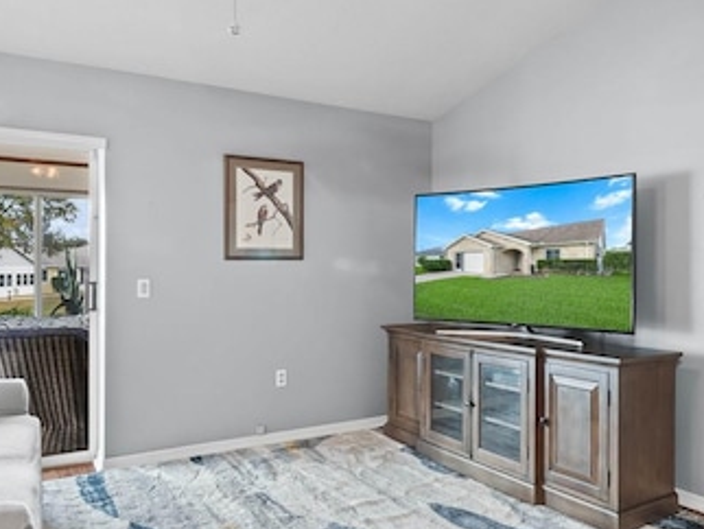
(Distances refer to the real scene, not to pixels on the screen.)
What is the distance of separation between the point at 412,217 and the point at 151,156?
1.82 m

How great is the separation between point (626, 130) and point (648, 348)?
3.79 ft

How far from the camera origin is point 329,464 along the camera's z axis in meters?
3.65

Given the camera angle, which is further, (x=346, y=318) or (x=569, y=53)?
(x=346, y=318)

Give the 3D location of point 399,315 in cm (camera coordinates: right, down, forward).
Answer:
(36, 38, 464)

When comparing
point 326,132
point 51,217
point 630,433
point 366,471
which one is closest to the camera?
point 630,433

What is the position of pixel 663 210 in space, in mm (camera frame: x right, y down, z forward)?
(1576, -270, 3056)

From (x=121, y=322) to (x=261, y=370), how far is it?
35.4 inches

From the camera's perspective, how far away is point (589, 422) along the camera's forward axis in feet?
9.10

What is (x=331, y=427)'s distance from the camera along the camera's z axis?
4.34m

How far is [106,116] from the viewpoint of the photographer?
3732 millimetres

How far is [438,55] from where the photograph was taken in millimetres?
3849

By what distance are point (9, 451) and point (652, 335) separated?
2882mm

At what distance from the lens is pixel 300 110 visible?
14.1 ft

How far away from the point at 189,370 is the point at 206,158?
1.30 meters

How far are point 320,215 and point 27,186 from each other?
3.22 metres

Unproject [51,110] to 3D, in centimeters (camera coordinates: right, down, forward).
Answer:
(-161, -83, 361)

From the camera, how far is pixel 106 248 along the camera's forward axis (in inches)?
146

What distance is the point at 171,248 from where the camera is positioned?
388cm

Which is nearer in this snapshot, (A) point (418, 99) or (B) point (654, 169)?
(B) point (654, 169)

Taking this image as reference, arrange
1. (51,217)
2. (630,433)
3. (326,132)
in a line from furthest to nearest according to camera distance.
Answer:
(51,217) > (326,132) > (630,433)

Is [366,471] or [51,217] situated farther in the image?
[51,217]

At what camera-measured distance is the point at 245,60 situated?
376 cm
